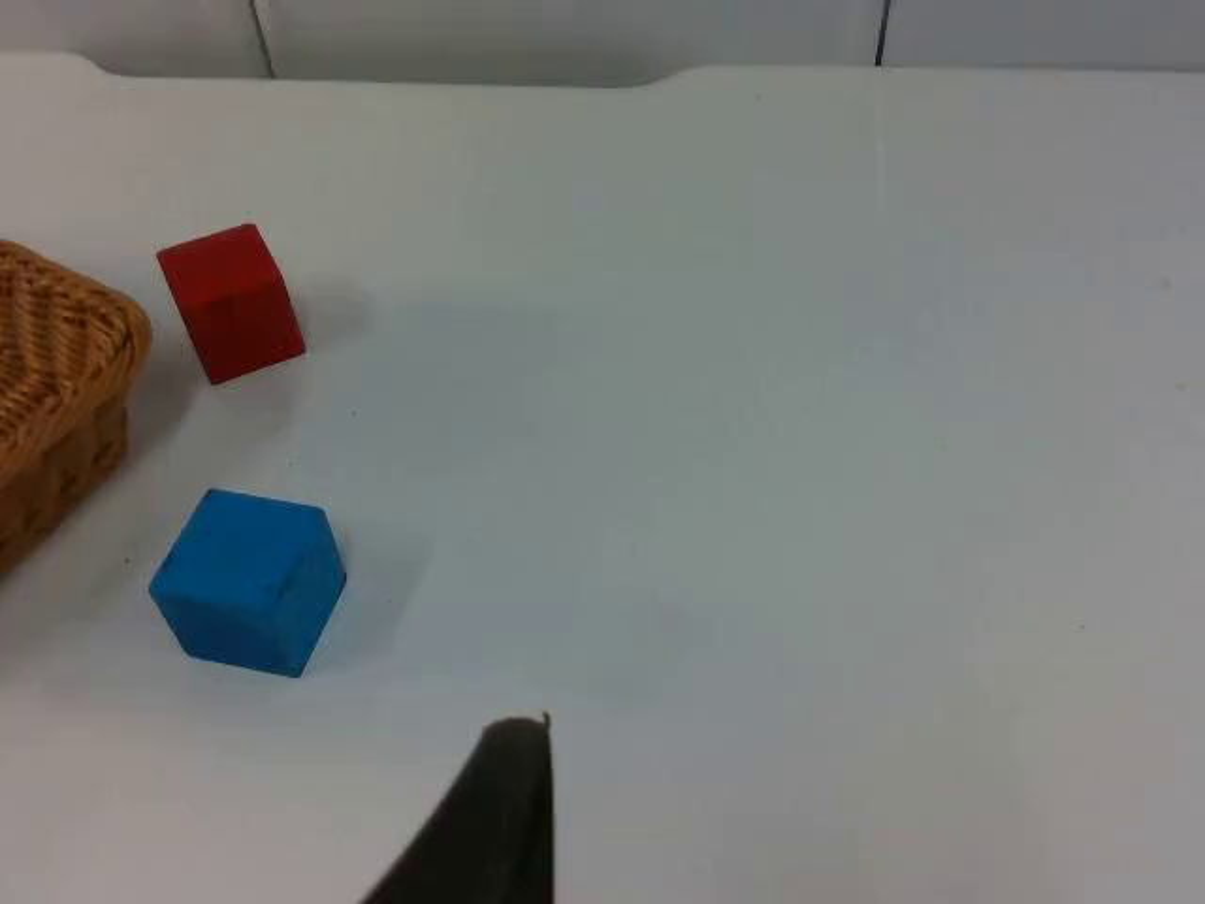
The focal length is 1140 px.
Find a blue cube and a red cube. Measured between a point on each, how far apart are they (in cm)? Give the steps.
Blue cube: pixel (249, 582), depth ≈ 42.4 cm
Red cube: pixel (223, 274), depth ≈ 53.8 cm
Difference across the image ≈ 14.2 cm
Depth difference = 53.8 − 42.4 = 11.4 cm
Total distance = √(difference across the image² + depth difference²) = √(14.2² + 11.4²) = 18.2 cm
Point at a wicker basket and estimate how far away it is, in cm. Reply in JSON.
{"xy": [72, 334], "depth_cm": 52.0}
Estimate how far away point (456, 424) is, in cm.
53.7
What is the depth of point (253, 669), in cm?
45.5
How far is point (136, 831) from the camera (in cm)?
41.4
